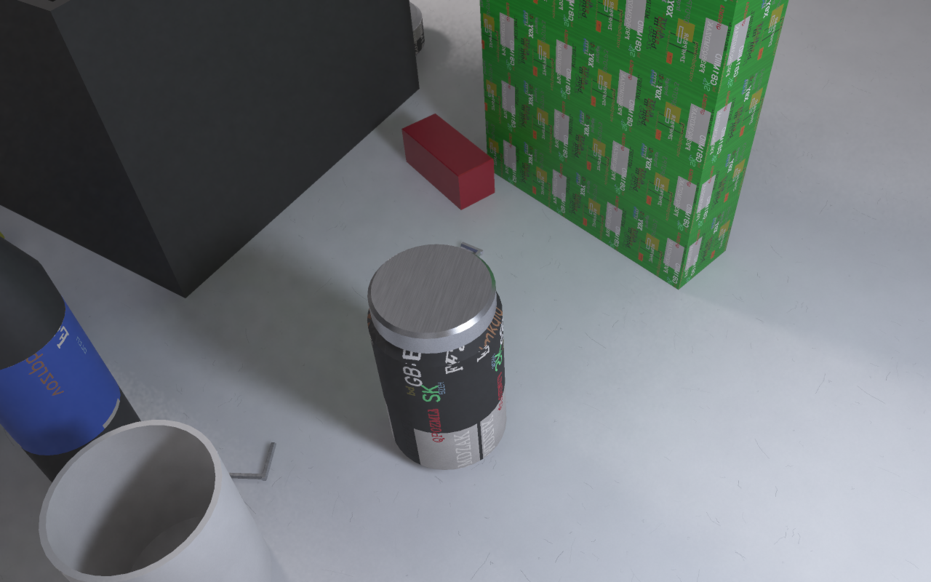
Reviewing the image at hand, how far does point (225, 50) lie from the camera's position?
0.520 metres

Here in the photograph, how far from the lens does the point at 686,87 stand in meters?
0.447

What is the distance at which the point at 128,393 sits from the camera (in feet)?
1.690

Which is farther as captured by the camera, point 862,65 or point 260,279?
point 862,65

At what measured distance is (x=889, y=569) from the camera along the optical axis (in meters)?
0.409

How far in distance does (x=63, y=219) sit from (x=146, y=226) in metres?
0.119

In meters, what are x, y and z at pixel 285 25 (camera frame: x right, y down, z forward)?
(-0.126, -0.187, 0.558)

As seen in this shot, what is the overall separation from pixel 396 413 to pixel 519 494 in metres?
0.085

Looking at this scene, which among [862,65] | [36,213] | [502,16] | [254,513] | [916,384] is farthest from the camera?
[862,65]

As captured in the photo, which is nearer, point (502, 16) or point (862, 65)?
point (502, 16)

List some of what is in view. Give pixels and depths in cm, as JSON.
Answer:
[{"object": "block", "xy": [449, 161], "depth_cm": 60.5}]

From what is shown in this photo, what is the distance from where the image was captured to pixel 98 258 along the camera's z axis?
1.982ft

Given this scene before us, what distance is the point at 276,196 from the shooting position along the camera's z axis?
61.6 cm

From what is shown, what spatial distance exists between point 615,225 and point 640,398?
134 mm

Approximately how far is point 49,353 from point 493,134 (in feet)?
1.155

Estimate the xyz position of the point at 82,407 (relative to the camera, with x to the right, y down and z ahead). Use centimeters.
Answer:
(-20.7, 6.3, 42.9)

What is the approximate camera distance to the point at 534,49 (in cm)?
52.7

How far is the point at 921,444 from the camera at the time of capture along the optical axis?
1.497 feet
